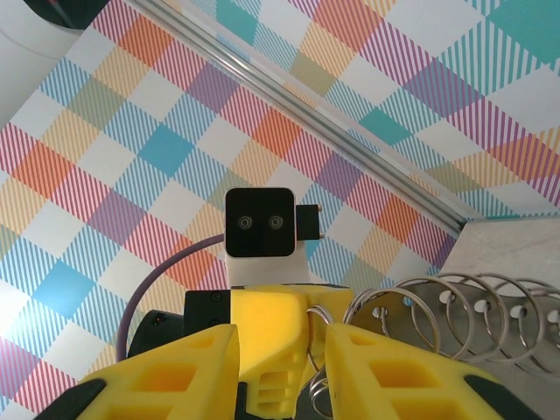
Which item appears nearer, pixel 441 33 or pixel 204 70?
pixel 441 33

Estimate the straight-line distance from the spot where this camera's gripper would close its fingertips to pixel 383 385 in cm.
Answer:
3.0

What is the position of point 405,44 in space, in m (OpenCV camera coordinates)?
(0.178, -0.229, 0.468)

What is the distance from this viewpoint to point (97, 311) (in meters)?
0.69

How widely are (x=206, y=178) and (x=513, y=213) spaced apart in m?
0.63

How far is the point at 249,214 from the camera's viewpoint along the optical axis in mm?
200

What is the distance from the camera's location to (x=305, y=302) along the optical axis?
111 mm

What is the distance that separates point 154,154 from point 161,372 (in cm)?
72.2

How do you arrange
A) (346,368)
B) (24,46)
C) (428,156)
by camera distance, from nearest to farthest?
(346,368) < (428,156) < (24,46)

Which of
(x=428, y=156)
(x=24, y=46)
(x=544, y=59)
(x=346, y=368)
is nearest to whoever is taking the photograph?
(x=346, y=368)

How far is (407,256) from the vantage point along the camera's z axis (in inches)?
32.04

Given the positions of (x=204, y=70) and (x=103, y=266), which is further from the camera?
(x=204, y=70)

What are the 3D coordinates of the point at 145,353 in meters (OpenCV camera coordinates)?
(-0.028, 0.031, 0.073)

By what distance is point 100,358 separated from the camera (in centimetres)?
68.5

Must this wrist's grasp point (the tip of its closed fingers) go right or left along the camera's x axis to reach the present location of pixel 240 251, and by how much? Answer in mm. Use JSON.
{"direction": "left", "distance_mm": 22}

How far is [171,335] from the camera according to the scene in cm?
24.4

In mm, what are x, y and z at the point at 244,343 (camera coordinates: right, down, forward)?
(-11, 45, 118)

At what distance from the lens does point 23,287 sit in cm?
67.3

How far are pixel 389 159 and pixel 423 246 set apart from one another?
22.8 cm

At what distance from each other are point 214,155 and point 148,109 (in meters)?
0.17

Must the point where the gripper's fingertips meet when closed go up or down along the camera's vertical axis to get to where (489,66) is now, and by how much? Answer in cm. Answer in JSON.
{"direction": "up", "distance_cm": 21.5}

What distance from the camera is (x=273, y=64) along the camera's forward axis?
703 millimetres

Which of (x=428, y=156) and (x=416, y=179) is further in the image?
(x=416, y=179)

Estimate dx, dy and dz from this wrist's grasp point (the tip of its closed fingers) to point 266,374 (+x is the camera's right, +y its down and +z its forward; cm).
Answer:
(-0.5, 2.0, 2.2)

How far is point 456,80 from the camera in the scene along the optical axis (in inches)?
18.59

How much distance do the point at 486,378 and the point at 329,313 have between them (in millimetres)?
52

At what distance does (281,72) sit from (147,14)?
33.1 centimetres
